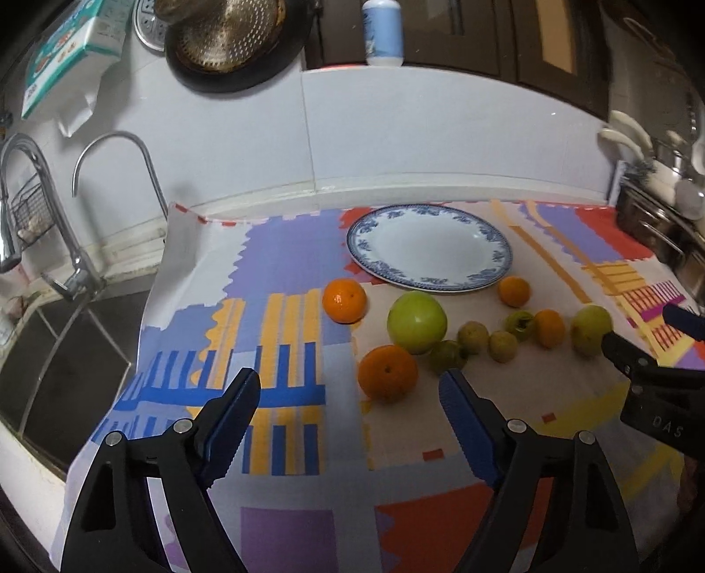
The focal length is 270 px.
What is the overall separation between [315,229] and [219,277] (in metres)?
0.154

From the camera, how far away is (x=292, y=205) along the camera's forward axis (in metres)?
0.409

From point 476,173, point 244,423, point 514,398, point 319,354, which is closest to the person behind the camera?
point 244,423

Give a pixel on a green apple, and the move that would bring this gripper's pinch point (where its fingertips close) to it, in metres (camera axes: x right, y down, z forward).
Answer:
(417, 321), offset (0.049, -0.019, 0.059)

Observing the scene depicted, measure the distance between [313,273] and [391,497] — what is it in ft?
0.797

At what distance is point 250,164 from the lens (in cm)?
36.9

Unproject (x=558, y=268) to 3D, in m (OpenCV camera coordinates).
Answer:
(0.284, -0.042, 0.286)

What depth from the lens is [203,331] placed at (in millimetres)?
253

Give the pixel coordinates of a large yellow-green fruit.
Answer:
(591, 329)

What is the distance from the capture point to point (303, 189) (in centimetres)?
40.7

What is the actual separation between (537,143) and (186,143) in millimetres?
616

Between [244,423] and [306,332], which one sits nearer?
[244,423]

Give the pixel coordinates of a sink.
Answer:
[57, 347]

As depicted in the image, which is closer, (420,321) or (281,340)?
(420,321)

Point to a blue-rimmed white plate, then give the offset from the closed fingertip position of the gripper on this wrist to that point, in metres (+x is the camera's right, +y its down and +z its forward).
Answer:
[429, 248], offset (0.102, -0.099, 0.197)

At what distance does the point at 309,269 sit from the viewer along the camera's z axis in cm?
31.6

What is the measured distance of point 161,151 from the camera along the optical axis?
0.321m

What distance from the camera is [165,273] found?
1.004 feet

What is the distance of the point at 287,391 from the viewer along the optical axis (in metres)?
0.198

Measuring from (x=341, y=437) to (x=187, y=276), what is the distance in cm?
31.3

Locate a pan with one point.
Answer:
(233, 39)

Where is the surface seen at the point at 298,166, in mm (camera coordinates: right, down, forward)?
(-79, -208, 382)
